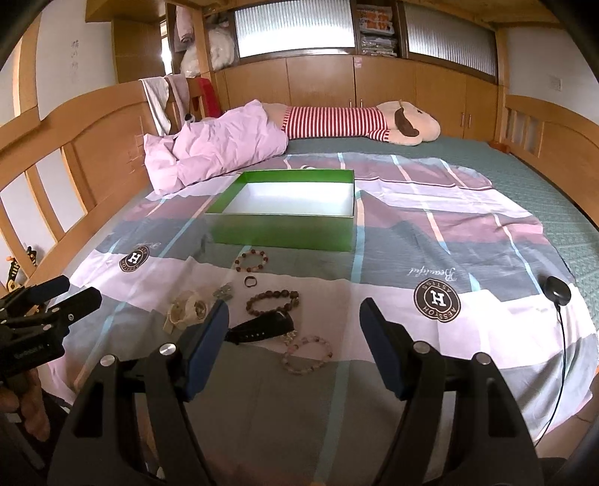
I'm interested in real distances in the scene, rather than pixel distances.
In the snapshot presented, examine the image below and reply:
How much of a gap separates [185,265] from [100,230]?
17.10 inches

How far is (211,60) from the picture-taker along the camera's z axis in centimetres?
97.5

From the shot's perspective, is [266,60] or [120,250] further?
[266,60]

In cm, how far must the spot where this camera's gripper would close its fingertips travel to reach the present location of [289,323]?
14.9

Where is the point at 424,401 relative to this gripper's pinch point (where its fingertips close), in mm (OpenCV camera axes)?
(36, 9, -83)

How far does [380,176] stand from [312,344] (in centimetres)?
53.9

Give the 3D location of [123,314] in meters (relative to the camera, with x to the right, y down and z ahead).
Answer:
(-0.306, 0.126, 0.309)

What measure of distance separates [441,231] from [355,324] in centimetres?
28.4

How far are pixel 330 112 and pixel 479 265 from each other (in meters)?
0.999

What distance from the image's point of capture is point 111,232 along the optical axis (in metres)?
0.543

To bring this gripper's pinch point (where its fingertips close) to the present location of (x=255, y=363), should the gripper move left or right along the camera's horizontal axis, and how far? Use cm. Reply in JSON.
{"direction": "left", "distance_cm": 5.0}

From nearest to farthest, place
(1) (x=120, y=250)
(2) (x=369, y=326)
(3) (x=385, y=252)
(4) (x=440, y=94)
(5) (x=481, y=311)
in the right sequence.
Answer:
1. (2) (x=369, y=326)
2. (5) (x=481, y=311)
3. (3) (x=385, y=252)
4. (1) (x=120, y=250)
5. (4) (x=440, y=94)

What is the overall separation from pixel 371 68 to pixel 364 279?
4.147ft

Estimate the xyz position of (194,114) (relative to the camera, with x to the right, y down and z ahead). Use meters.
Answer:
(-0.550, -0.699, 1.022)

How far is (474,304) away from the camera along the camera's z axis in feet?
0.851

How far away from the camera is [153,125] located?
714mm

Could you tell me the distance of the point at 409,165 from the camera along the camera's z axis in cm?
68.8

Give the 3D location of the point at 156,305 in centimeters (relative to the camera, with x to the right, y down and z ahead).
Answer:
(-23.2, 10.3, 32.3)

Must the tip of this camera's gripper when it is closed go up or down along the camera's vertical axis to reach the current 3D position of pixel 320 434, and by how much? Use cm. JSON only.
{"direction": "down", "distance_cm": 15.9}

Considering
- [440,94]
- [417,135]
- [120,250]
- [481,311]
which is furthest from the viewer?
[440,94]

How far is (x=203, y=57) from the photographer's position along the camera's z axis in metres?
0.938

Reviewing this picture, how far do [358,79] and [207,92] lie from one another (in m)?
0.865

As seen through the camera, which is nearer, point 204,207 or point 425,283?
point 425,283

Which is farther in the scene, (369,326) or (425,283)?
(425,283)

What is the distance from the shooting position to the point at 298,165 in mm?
743

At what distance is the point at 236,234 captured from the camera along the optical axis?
1.388ft

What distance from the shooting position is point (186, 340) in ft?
0.261
